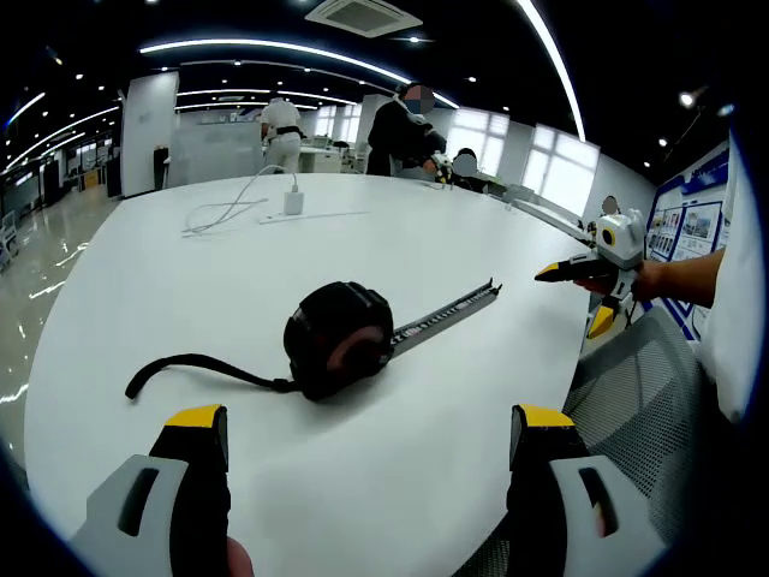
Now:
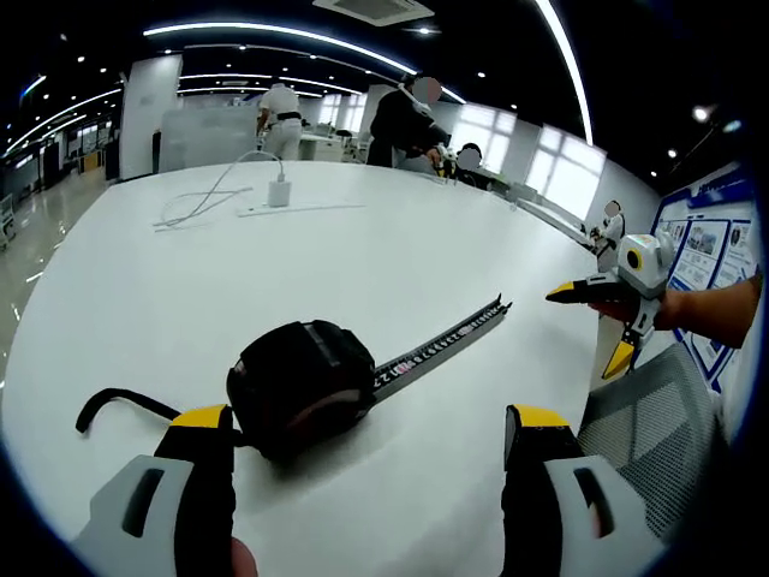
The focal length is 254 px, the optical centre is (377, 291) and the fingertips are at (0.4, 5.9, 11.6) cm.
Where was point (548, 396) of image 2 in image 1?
[541, 366]
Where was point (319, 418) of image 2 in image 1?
[352, 357]
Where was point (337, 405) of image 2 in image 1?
[366, 344]
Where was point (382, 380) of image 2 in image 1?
[397, 340]
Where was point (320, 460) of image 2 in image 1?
[349, 402]
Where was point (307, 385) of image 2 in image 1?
[350, 318]
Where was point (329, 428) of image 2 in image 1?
[359, 369]
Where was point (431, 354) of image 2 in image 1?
[435, 322]
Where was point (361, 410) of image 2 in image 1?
[383, 355]
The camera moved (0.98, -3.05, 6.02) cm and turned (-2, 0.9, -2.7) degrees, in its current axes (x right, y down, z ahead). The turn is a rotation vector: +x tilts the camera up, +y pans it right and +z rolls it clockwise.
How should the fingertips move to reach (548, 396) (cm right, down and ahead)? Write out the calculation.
Match in image 1: (541, 366)
Lens distortion: too large to triangulate
Estimated depth: about 22.5 cm
Right of the camera: about 19.6 cm
Down from the camera: about 12.0 cm
From the fingertips = (right, down, depth) - fingertips = (19.6, 12.0, 22.5) - (0.4, 5.9, 11.6) = (19.2, 6.1, 10.9) cm
Is that point where the fingertips would close? no
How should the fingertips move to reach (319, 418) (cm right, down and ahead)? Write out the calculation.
Match in image 1: (352, 357)
Lens distortion: too large to triangulate
Estimated depth: about 12.1 cm
Right of the camera: about -3.1 cm
Down from the camera: about 6.8 cm
From the fingertips = (right, down, depth) - fingertips = (-3.1, 6.8, 12.1) - (0.4, 5.9, 11.6) = (-3.5, 0.9, 0.5) cm
Is that point where the fingertips would close? maybe
